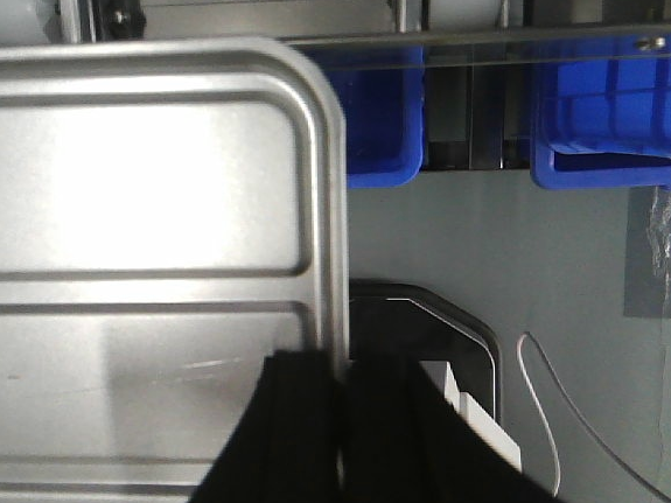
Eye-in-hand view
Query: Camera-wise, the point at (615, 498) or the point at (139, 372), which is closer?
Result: the point at (139, 372)
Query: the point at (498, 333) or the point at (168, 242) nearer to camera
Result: the point at (168, 242)
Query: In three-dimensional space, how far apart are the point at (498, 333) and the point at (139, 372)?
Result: roughly 969 millimetres
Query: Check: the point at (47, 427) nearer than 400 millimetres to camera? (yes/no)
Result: yes
